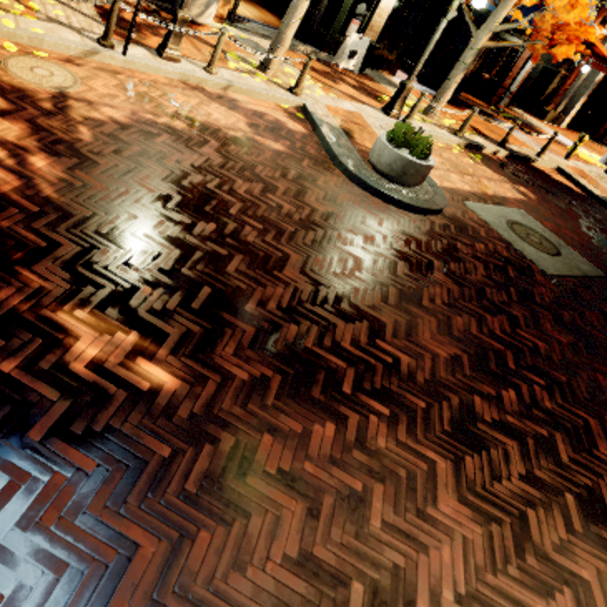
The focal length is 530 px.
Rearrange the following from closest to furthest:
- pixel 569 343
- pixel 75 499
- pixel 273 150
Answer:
pixel 75 499 → pixel 569 343 → pixel 273 150

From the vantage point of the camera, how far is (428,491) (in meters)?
4.35

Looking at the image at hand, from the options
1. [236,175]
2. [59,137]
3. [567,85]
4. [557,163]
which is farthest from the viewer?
[567,85]

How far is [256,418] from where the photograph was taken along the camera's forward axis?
4.04 metres

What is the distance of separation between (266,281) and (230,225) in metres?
0.91

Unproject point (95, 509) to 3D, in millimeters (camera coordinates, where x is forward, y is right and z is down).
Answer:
(3024, -1151, 1099)

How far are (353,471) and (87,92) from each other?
19.1 ft

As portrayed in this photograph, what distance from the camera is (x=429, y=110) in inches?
555

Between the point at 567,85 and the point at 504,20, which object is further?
the point at 567,85

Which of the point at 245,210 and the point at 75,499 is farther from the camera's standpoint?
the point at 245,210

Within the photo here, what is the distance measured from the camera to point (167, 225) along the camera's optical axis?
5.26 m

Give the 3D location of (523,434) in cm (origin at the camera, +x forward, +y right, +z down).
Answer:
(546, 198, 114)

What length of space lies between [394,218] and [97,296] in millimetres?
5127

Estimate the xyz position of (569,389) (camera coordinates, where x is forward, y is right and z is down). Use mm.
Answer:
(6526, 2900, 876)

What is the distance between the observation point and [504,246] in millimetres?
9254

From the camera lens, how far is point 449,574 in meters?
3.91

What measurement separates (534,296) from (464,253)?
1107 mm

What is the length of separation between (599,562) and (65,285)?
4.58 m

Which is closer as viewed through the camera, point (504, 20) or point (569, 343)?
point (569, 343)

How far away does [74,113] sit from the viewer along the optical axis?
19.9 feet

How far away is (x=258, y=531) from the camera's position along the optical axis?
343 centimetres

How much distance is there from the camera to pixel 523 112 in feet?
77.5

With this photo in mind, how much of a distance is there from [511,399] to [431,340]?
918 millimetres
